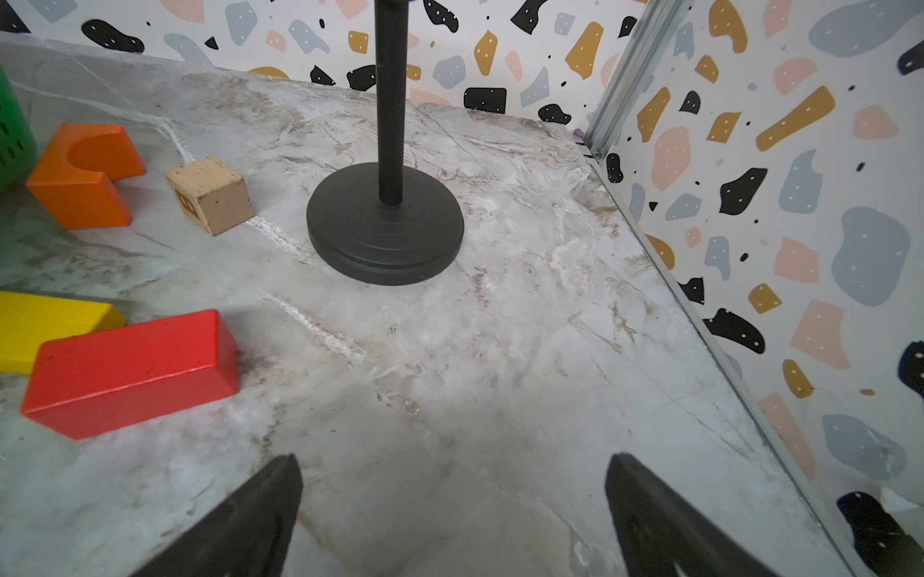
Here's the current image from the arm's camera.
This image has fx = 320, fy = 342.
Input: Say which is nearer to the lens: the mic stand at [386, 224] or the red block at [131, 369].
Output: It looks like the red block is nearer.
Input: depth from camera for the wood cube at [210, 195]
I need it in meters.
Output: I'd estimate 0.190 m.
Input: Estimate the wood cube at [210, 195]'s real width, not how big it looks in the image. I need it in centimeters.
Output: Just about 4.1 cm.
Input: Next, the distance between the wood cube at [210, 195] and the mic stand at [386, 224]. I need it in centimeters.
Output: I'd say 10.2 cm.
